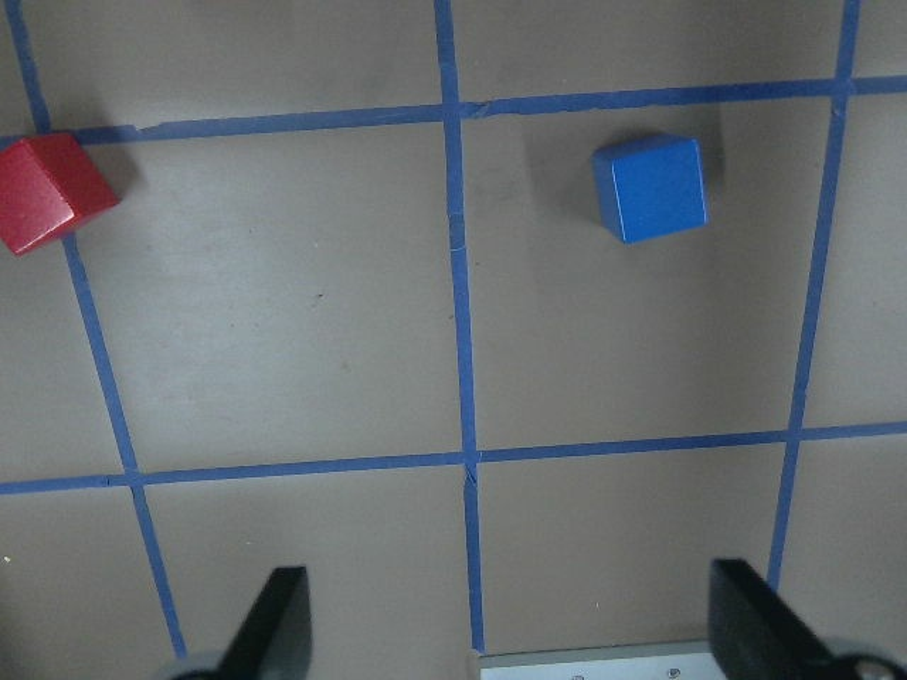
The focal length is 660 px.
Q1. Would a gripper starting at the right edge of the image have more or less risk of hitting the red block at pixel (x=54, y=190) than one at the left edge?
A1. less

Q2. If you trim the photo inward from its left edge, which gets cut off first, the blue block at pixel (x=646, y=177) or the red block at pixel (x=54, y=190)?
A2. the red block

